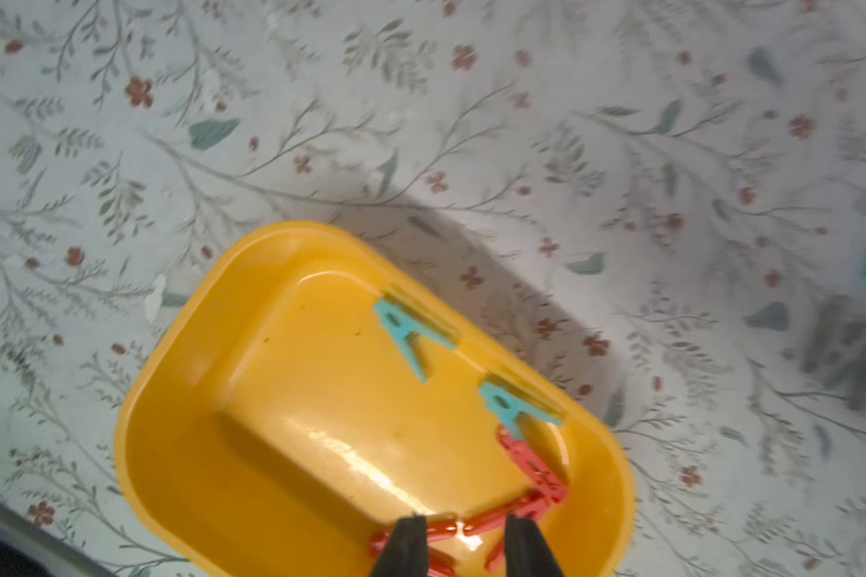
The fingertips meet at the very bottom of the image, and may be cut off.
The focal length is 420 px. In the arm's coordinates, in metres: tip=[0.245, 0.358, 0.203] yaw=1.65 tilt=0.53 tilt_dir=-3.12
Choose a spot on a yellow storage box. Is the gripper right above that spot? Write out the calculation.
Yellow storage box: at (259, 457)
Spot straight below the gripper: (457, 408)
Error right in the picture ≈ -0.126 m
Error up in the picture ≈ -0.029 m
Picture right, in the arm's axes = (cos(yaw), sin(yaw)) = (cos(1.65), sin(1.65)) = (-0.079, 0.997)
Picture up, in the arm's axes = (-sin(yaw), cos(yaw)) = (-0.997, -0.079)
Move = error right × picture right + error up × picture up = -0.126 × (-0.079, 0.997) + (-0.029) × (-0.997, -0.079) = (0.039, -0.123) m
Target = tip + move = (0.245, 0.358) + (0.039, -0.123) = (0.284, 0.235) m
Distance to move = √(0.039² + (-0.123)²) = 0.129 m
Lined up (within 0.02 m)? 0.129 ≥ 0.02, so no
